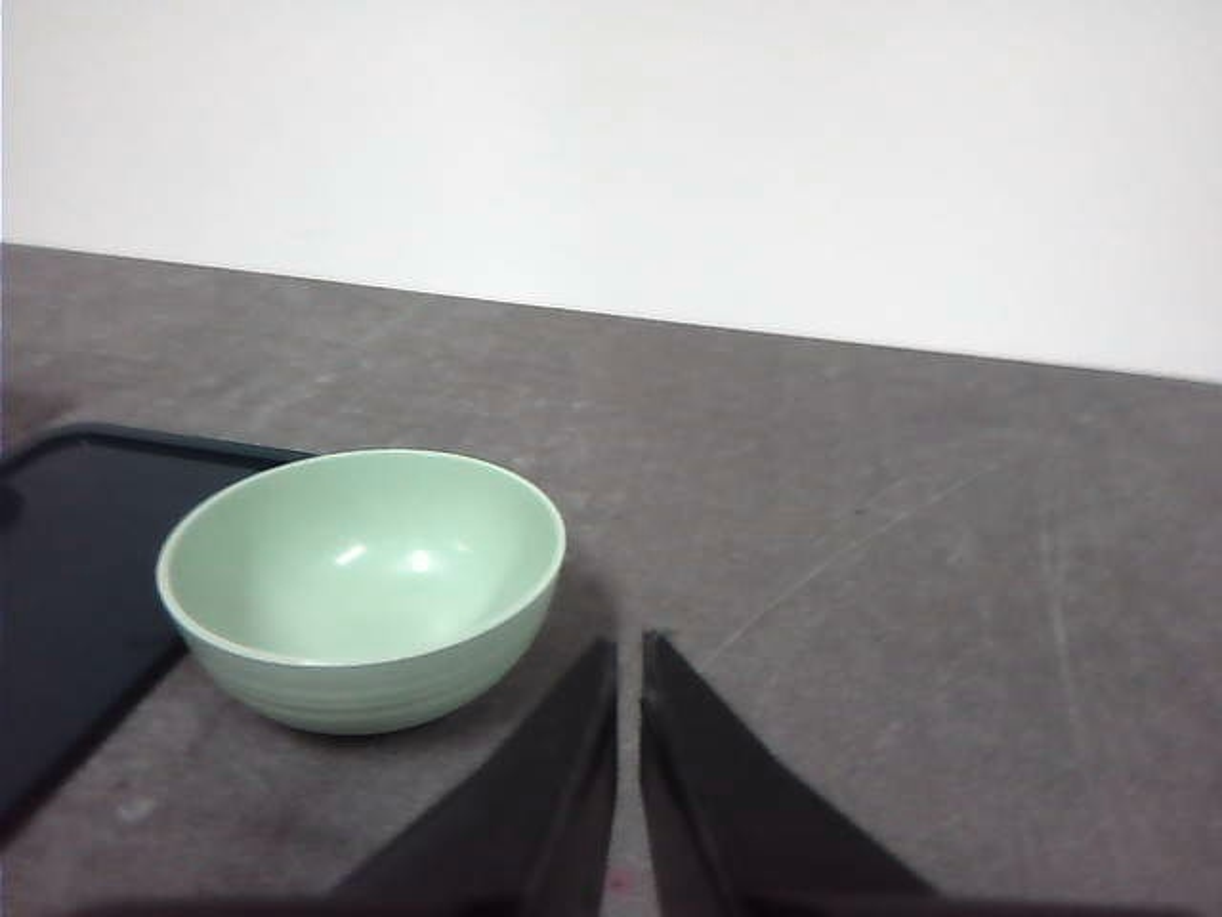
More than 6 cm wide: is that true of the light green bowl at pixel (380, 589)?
Yes
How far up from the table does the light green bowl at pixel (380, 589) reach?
5.6 cm
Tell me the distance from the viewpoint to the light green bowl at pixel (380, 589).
36.9 cm
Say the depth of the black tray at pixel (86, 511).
40.2 cm
